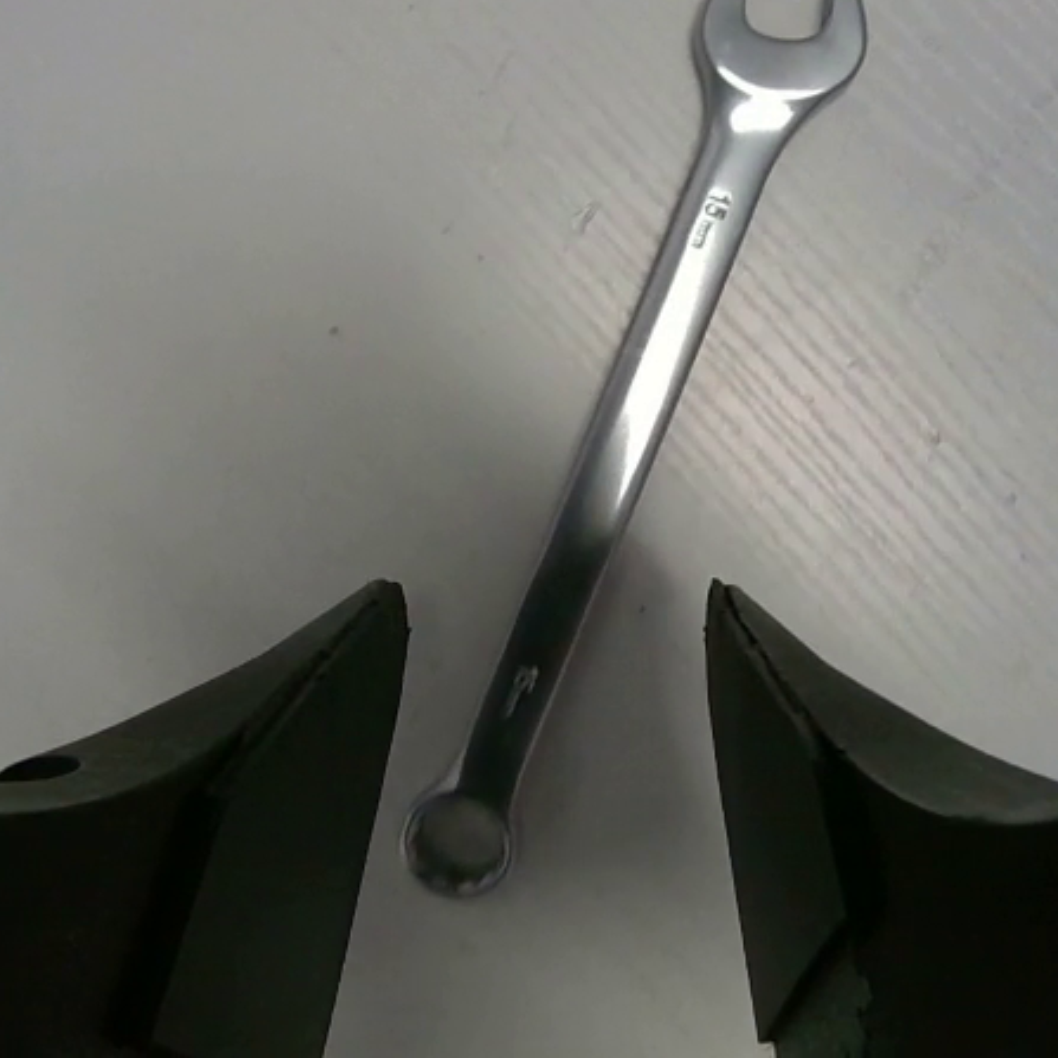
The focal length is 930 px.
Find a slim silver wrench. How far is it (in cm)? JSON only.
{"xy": [640, 429], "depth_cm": 17.5}
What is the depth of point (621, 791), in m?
0.183
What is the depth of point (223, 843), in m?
0.077
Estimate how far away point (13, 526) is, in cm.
18.2
